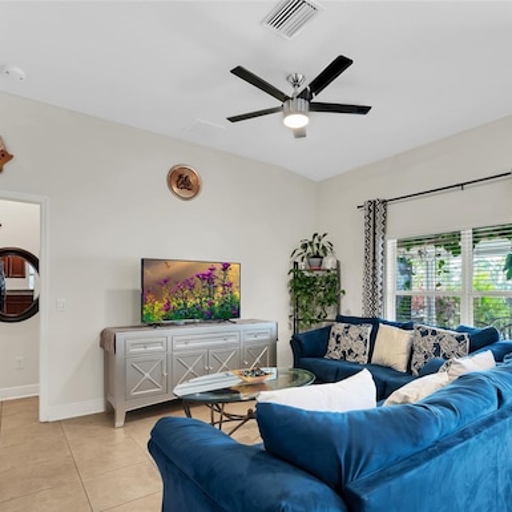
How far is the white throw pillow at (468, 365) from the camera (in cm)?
187.1
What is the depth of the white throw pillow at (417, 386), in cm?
158.3
